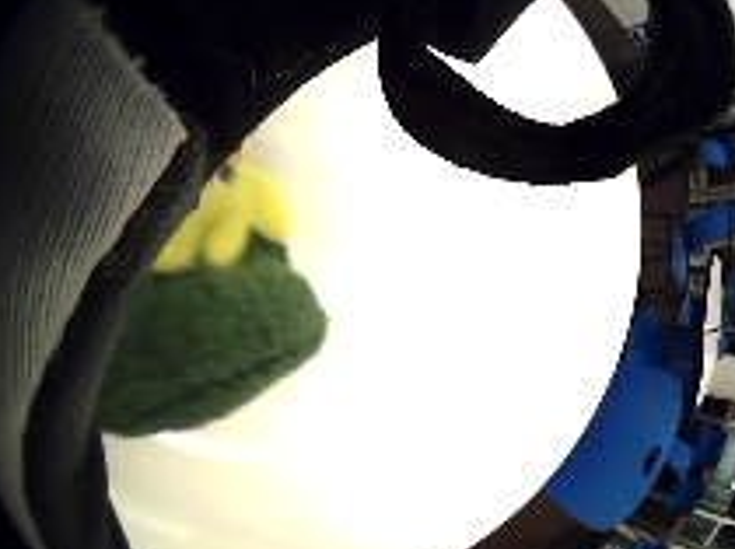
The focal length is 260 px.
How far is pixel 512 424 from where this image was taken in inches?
8.59

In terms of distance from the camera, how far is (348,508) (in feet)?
0.570

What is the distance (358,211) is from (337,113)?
0.240 ft

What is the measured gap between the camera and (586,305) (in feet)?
0.808

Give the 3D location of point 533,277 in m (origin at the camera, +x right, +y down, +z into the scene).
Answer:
(0.156, 0.000, 0.219)

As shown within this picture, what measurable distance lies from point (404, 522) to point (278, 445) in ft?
0.501

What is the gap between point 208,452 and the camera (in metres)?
0.150

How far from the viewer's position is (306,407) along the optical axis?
0.560ft

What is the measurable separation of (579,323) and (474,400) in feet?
0.558

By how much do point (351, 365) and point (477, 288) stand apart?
0.117m

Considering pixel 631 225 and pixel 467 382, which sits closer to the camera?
pixel 467 382

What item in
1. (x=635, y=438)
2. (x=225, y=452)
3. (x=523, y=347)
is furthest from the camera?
(x=635, y=438)

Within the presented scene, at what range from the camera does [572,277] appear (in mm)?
235

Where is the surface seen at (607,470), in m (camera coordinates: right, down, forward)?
(0.530, 0.443, 0.332)

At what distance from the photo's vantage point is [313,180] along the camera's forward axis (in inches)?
6.72

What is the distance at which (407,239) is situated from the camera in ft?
0.619

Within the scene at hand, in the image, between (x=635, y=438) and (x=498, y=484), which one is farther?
(x=635, y=438)

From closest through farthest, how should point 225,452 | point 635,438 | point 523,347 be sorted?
1. point 225,452
2. point 523,347
3. point 635,438

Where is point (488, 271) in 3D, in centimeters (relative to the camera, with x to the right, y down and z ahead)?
(10.0, -0.5, 20.6)

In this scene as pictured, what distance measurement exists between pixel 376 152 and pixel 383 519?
1.020 ft

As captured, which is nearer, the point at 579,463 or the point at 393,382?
the point at 393,382

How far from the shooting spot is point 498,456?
215 mm

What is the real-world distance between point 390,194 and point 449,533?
1.167 ft
